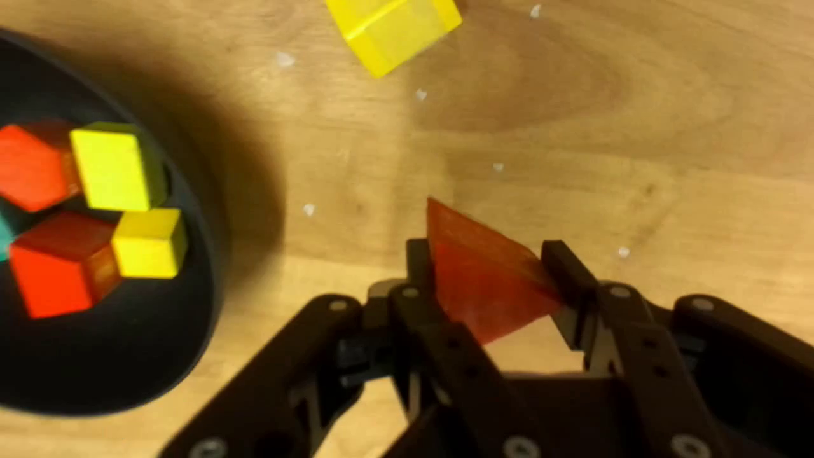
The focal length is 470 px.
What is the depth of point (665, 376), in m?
0.086
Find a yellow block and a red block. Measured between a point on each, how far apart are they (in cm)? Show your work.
Yellow block: pixel (393, 32), depth: about 17.9 cm
Red block: pixel (487, 279), depth: about 14.4 cm
Offset in the image plane: about 9.6 cm
Depth offset = 17.9 - 14.4 = 3.5 cm
Distance = sqrt(offset in the image plane^2 + depth offset^2) = sqrt(9.6^2 + 3.5^2) = 10.2 cm
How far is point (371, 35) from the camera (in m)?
0.179
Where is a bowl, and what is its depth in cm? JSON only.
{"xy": [127, 357], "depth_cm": 23.6}
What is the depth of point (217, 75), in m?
0.220
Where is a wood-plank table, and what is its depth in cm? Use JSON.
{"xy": [700, 210], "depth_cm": 23.7}
